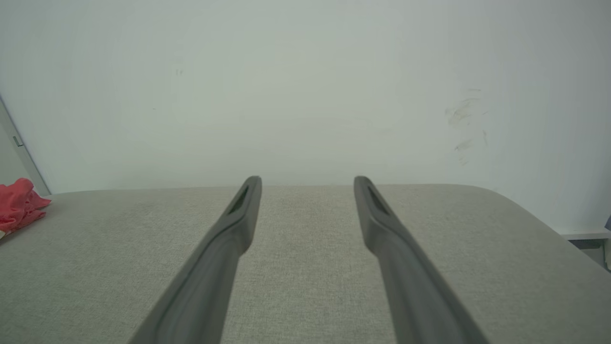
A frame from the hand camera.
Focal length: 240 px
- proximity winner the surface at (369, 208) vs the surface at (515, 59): the surface at (369, 208)
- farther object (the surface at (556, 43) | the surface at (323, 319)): the surface at (556, 43)
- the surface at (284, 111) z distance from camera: 62.9 centimetres
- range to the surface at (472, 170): 64.0 centimetres
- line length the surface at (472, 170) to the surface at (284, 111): 55.1 centimetres
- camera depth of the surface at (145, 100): 65.5 centimetres
